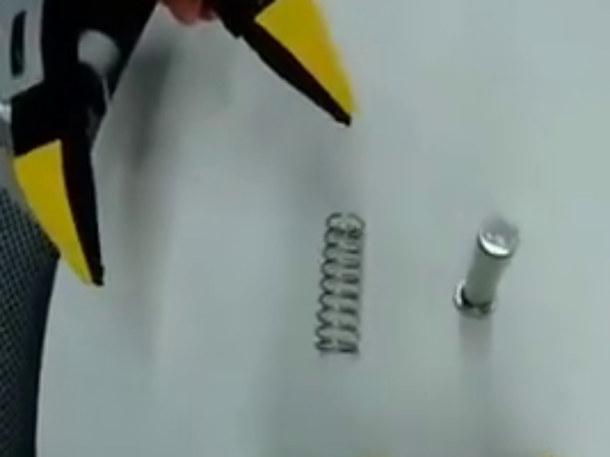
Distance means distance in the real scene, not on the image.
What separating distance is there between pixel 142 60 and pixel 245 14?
0.157 metres

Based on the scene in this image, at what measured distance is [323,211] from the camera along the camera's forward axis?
20.5 cm

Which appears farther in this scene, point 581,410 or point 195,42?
point 195,42

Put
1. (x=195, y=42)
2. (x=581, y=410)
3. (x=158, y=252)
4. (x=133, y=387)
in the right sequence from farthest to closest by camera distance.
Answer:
(x=195, y=42)
(x=158, y=252)
(x=133, y=387)
(x=581, y=410)

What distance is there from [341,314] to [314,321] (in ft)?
0.037

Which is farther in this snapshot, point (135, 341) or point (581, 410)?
point (135, 341)

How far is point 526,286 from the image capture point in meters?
0.172

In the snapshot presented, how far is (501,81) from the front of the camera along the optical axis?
0.219m

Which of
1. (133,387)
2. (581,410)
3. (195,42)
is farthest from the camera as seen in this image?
(195,42)

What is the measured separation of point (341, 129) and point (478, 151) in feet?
0.209

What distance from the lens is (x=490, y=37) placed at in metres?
0.233

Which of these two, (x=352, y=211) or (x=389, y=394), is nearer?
(x=389, y=394)

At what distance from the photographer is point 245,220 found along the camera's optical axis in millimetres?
211

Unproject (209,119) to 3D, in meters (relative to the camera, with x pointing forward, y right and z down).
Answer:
(0.242, -0.051, -0.055)

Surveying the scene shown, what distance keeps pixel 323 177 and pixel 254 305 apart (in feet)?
0.206

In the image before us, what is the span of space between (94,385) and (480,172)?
0.194 meters

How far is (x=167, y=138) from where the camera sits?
0.798 ft

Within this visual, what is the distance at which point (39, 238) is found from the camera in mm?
232

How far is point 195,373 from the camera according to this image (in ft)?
0.610

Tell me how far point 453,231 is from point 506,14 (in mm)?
144

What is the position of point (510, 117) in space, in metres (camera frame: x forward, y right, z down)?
(0.208, 0.094, -0.053)

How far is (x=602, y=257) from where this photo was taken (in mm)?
170

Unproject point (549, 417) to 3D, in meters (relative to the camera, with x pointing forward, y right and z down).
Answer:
(0.149, 0.085, 0.069)
